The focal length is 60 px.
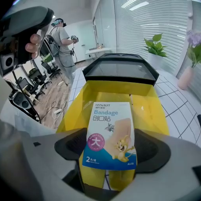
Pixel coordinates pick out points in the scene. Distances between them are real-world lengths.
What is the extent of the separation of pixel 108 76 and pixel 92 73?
0.179 ft

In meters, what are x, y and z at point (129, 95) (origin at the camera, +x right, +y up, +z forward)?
(0.091, 0.015, 0.170)

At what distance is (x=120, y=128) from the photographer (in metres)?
0.092

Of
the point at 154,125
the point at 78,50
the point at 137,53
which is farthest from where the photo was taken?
the point at 78,50

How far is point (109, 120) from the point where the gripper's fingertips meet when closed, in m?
0.017

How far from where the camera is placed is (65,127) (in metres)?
0.109

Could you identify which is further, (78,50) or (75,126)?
(78,50)

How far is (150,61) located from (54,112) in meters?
1.699

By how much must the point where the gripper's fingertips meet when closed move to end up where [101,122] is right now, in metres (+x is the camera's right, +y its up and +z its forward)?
(-0.007, 0.009, 0.006)

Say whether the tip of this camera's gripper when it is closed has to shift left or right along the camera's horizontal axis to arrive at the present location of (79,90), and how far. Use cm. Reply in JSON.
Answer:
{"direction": "left", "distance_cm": 9.3}

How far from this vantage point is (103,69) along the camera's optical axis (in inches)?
7.15

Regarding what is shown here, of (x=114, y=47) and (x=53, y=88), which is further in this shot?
(x=53, y=88)

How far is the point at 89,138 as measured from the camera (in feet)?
0.293

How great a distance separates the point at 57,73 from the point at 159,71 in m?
4.161

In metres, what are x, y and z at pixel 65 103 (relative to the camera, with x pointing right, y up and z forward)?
(-0.829, -0.070, 1.322)

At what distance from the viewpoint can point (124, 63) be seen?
0.198m

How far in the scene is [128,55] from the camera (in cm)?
24.1

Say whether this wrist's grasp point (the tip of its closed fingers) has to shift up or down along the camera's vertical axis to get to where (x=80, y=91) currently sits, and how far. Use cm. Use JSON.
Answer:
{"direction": "up", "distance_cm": 7.6}

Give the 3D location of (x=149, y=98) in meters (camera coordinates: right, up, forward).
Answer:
(0.138, 0.006, 0.134)

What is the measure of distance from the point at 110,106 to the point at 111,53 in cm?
32.3

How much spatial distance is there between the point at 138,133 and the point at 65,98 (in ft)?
5.498

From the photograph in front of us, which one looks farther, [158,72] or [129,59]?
[158,72]

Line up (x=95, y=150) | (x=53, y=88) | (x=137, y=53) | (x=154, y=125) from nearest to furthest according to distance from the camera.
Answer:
1. (x=95, y=150)
2. (x=154, y=125)
3. (x=137, y=53)
4. (x=53, y=88)

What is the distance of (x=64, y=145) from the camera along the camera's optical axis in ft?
0.146

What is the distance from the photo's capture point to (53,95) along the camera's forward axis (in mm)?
1668

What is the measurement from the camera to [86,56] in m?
3.087

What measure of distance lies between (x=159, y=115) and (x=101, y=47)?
2.147m
